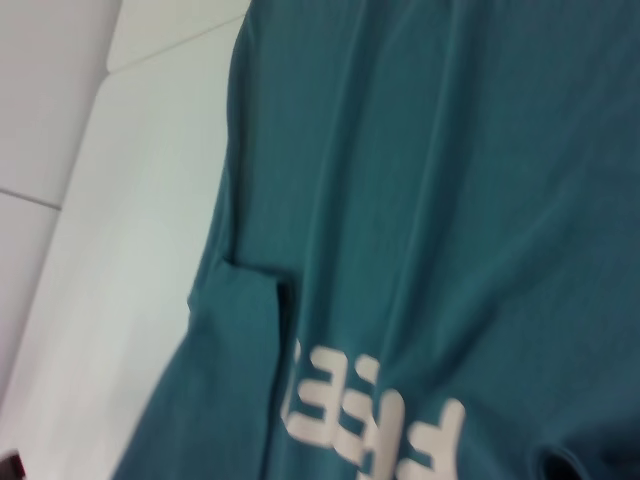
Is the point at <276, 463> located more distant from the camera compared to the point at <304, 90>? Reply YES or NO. NO
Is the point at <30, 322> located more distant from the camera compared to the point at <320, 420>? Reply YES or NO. YES
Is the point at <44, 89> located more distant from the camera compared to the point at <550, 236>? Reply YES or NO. YES
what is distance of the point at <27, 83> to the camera ~76.0 centimeters
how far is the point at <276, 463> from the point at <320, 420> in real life ~4.3 centimeters
